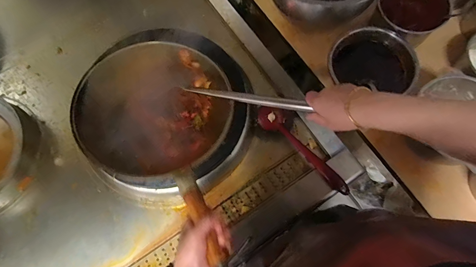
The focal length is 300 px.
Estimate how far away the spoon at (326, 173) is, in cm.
70.4
